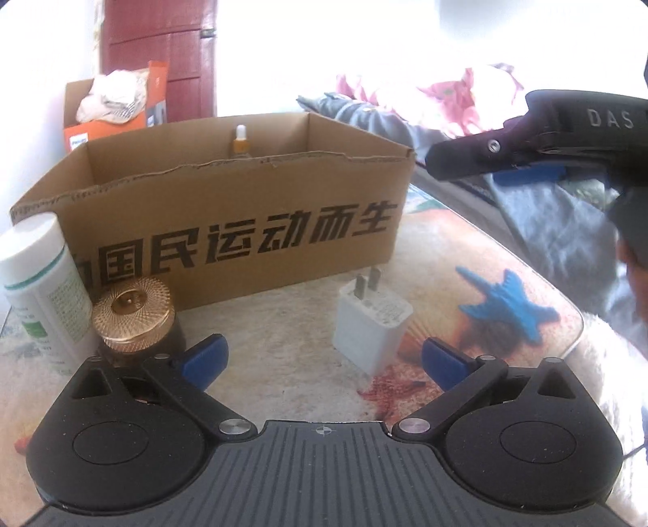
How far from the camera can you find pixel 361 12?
5.195ft

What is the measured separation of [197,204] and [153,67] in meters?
1.281

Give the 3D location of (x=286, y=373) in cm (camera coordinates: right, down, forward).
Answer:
(-2.3, 6.6, 18.0)

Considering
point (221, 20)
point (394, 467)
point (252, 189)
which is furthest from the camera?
point (221, 20)

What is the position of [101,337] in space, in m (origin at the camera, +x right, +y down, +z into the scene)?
(-0.140, 0.045, 0.150)

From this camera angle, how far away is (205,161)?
0.345 metres

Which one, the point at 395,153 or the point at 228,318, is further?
the point at 395,153

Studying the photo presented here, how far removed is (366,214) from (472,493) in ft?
0.708

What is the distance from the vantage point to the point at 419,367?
0.189 meters

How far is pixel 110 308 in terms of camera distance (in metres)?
0.148

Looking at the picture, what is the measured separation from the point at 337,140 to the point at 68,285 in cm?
29.6

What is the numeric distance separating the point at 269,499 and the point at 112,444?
0.034m

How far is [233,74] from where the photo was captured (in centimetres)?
161.4

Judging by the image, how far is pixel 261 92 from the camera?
5.763ft

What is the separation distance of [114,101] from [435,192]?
4.149 ft

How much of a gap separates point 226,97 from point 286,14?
706 millimetres

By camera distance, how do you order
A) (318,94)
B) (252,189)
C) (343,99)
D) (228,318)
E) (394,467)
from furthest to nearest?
(318,94), (343,99), (228,318), (252,189), (394,467)

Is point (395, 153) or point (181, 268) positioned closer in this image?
point (181, 268)

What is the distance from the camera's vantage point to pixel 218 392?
162 mm

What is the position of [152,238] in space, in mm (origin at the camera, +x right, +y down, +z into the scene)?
(-108, -18, 169)

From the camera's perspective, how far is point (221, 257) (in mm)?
203

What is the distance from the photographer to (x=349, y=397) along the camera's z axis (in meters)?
0.169
